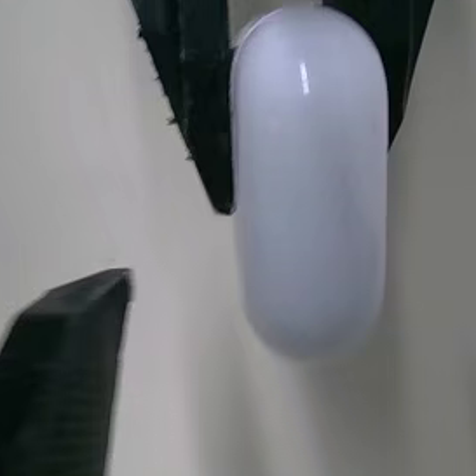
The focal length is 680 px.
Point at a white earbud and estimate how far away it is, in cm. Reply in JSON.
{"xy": [311, 129], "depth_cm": 8.6}
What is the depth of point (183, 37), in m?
0.100
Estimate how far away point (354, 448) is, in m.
0.173
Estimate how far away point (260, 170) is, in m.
0.089
